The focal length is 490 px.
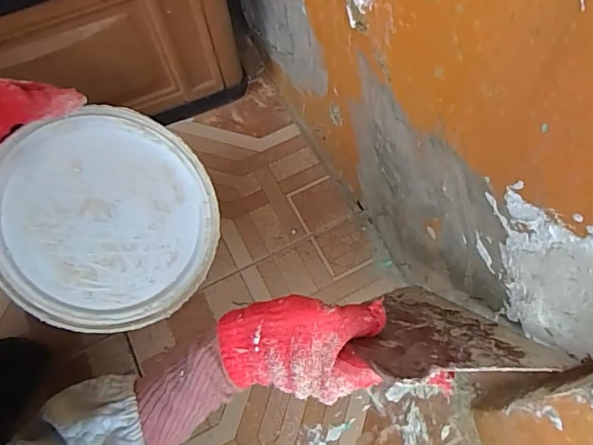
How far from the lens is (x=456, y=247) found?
0.394 metres

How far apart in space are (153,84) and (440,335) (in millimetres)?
448

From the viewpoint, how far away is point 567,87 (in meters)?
0.220

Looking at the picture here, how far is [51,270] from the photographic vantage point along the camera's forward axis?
1.222 feet

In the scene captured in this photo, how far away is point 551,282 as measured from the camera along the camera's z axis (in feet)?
0.944

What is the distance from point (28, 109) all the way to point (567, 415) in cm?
41.8

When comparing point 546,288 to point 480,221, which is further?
point 480,221

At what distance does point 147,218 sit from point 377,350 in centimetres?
22.1

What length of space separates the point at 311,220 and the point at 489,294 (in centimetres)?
26.6

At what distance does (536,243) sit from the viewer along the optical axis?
28.6 cm

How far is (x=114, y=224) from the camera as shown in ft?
1.313

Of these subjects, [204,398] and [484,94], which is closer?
[484,94]

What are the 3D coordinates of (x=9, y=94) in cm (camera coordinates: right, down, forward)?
(-20.9, -9.3, 35.9)

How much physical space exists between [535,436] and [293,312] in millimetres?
195

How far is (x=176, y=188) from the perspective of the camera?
1.412 ft

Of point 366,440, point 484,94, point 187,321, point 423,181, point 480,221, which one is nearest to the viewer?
point 484,94

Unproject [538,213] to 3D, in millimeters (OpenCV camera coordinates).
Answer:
(138, -5, 275)

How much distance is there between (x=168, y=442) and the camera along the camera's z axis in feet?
1.139

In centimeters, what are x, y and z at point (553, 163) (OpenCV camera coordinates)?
(13.4, -3.1, 25.1)

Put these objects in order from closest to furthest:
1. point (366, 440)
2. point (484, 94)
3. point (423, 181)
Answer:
point (484, 94) → point (423, 181) → point (366, 440)

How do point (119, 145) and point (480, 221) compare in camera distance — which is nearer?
point (480, 221)

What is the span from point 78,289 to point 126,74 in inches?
11.69

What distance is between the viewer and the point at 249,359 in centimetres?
34.1
